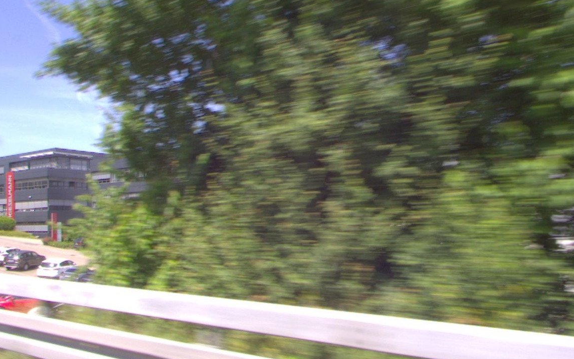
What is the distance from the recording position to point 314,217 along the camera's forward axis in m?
6.26

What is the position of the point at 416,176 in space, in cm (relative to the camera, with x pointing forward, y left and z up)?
(573, -152, 3)

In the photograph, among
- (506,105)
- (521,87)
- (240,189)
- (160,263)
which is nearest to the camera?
(521,87)

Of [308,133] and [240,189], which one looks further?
[240,189]

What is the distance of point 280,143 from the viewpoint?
6.51 metres

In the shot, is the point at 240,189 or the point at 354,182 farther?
the point at 240,189

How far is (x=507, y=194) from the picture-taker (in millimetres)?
5242

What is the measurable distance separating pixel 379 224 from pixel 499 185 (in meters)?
1.69

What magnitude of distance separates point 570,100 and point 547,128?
358 mm

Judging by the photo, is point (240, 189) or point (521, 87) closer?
point (521, 87)

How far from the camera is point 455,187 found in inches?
224

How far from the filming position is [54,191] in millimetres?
79816

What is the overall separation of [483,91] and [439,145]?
32.9 inches

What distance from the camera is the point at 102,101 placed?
10.6 m

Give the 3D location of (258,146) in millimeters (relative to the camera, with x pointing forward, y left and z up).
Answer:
(6522, 366, 406)

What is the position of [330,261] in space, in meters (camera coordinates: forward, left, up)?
(5.79, -0.51, -0.94)

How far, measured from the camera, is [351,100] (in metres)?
5.70

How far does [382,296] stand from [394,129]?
1934mm

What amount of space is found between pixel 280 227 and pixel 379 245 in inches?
55.0

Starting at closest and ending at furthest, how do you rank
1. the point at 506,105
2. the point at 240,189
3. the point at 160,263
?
the point at 506,105, the point at 240,189, the point at 160,263

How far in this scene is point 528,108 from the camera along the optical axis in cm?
590

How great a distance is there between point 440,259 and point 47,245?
69.0 meters

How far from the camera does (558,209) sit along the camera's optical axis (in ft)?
16.6
